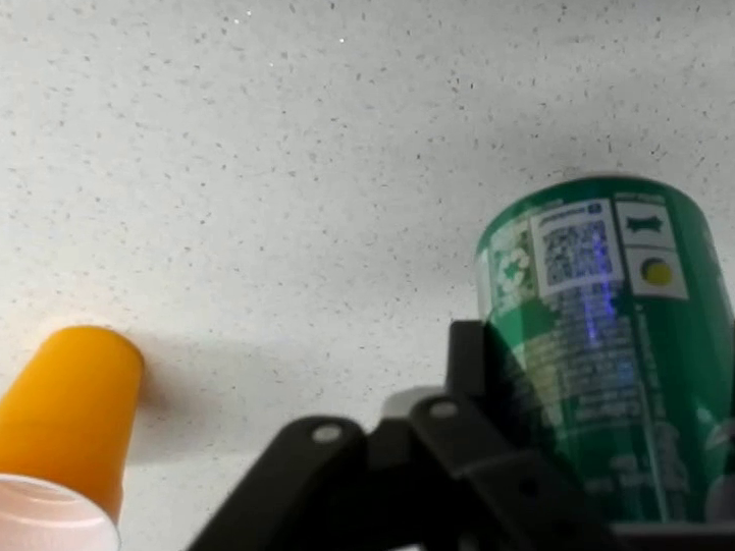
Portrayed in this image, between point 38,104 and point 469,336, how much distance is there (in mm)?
293

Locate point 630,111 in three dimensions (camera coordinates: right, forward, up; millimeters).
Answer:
(132, 360, 83)

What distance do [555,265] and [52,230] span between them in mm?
335

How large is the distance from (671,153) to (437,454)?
317 mm

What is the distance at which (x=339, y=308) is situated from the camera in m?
0.444

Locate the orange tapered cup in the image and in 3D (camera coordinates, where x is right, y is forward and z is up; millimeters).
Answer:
(56, 409), at (-152, 396, -67)

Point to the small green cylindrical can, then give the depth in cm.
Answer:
[602, 256], 14.6 cm

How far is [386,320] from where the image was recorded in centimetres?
44.8

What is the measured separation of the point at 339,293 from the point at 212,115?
0.404 ft

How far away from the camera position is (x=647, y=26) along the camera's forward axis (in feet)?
1.097

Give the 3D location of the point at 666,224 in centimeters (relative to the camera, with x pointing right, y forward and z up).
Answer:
(6.3, 15.1, 1.1)

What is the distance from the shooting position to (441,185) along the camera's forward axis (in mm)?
391

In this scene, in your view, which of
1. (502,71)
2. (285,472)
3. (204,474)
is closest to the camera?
(285,472)

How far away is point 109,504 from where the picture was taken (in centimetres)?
37.4

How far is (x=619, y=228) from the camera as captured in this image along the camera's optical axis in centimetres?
14.9

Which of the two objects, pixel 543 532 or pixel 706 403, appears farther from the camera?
pixel 706 403

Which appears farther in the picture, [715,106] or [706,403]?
[715,106]

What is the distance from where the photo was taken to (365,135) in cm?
37.6

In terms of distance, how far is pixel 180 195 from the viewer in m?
0.401
